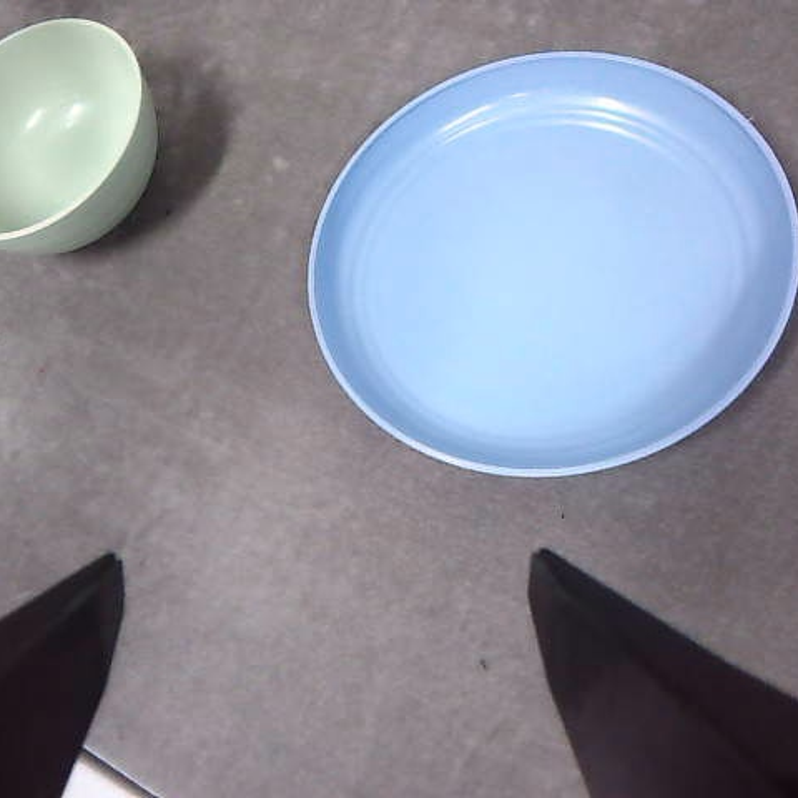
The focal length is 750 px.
(1) How far does the green bowl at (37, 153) sit to either side of the jaws?
Solution: 0.165 meters left
(2) depth from camera for the blue plate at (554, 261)
Solution: roughly 0.338 meters
(3) Should the TCP slide left or right to align with the blue plate?
Solution: right
(4) how far in front of the tool tip is the green bowl, along the approach
Solution: roughly 0.349 meters
(5) Up or down in my own frame, to aim at the green bowl?
Solution: up
